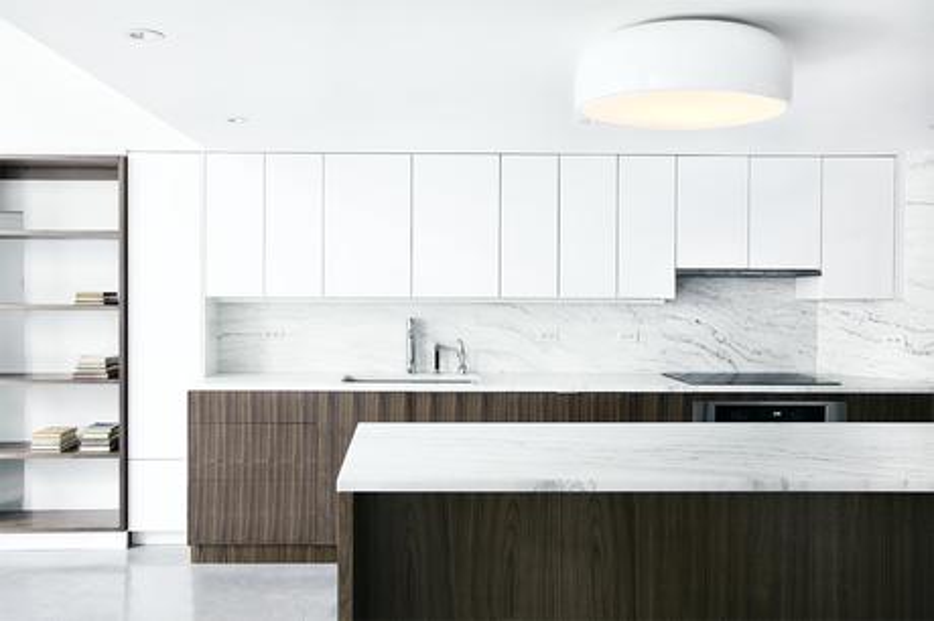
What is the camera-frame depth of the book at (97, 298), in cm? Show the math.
Opposite edges: (73, 298), (119, 298)
Real span parallel to the image plane ≈ 25.8 cm
Span in pixels = 119 - 73 = 46 px
Focal length ≈ 790 px
Depth = focal length * real span / span in pixels = 790 * 25.8 / 46 = 443.1 cm
